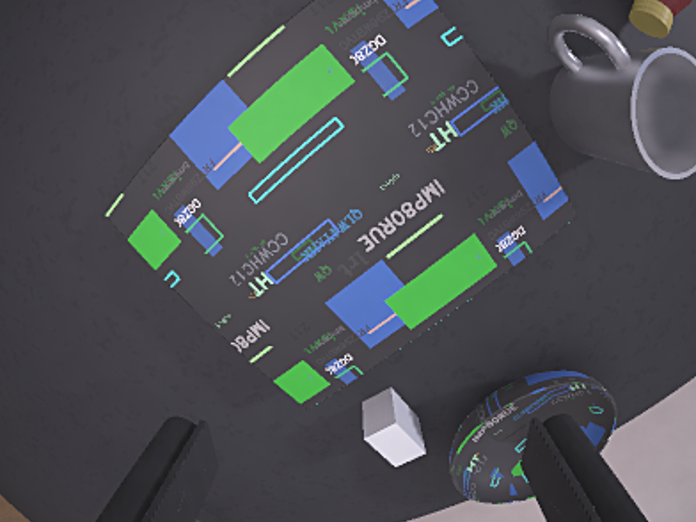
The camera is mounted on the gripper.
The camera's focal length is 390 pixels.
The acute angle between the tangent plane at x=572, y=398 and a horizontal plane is 28 deg.
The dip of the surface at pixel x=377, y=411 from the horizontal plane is 90 deg.
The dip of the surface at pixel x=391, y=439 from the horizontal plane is 0 deg.
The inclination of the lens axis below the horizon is 68 deg.
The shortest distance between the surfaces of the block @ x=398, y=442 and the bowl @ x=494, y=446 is 2 centimeters.
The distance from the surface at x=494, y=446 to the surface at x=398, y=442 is 12 centimeters.
